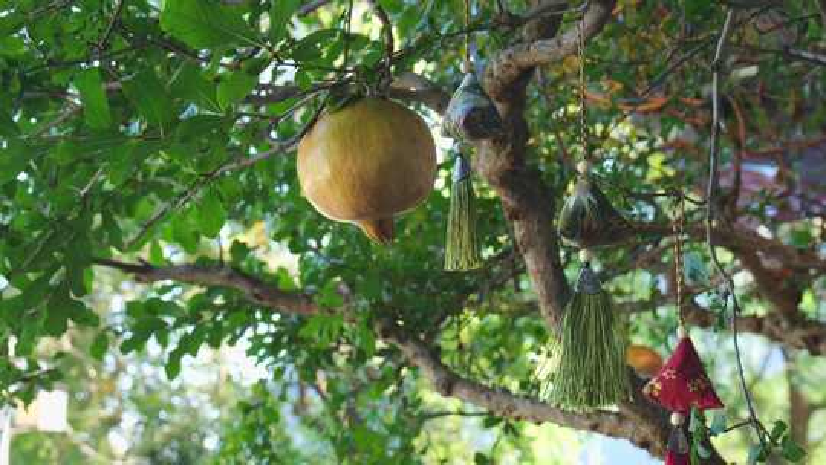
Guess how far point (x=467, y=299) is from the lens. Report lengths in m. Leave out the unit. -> 1.77
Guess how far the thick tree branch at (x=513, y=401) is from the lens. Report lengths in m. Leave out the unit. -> 1.56
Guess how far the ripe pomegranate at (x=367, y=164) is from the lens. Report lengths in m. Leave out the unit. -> 0.99
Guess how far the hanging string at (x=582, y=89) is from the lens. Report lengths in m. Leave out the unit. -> 1.09
